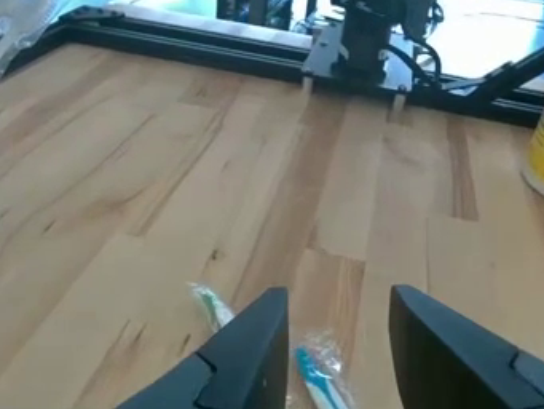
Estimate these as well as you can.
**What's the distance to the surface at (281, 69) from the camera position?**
About 24.0 inches.

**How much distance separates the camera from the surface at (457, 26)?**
About 131.7 inches.

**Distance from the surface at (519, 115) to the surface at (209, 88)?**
About 13.6 inches.

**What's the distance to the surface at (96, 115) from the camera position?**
About 19.7 inches.

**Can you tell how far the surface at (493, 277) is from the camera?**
About 14.0 inches.

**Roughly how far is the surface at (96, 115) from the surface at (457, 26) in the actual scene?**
About 131.5 inches.

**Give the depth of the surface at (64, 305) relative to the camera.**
About 12.1 inches.

